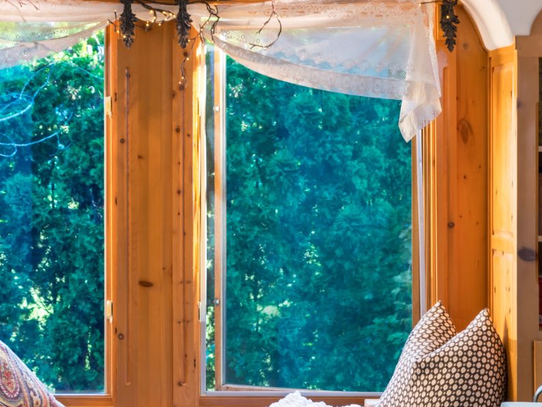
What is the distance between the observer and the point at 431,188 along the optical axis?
398 centimetres

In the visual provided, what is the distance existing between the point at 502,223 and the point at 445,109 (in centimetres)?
48

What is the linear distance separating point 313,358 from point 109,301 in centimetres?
80

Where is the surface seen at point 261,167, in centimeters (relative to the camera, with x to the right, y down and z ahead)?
(-4, -13, 396)

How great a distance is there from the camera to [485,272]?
3.99m

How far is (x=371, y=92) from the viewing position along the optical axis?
12.4 feet

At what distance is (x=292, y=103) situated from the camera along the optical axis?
395 cm

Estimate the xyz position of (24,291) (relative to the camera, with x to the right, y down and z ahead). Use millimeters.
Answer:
(-925, 331, 3883)

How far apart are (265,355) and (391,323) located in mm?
491

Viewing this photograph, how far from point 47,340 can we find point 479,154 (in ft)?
5.75

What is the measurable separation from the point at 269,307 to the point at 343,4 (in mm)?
1147

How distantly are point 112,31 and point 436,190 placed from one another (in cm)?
134

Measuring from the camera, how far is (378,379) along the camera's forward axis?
13.2 feet

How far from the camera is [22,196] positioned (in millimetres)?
3869

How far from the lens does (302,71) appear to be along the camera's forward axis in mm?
3765

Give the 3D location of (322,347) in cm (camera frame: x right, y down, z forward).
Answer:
(19, 54, 401)

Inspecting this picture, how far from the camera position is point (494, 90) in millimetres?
3891

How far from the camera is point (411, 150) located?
4.02 metres
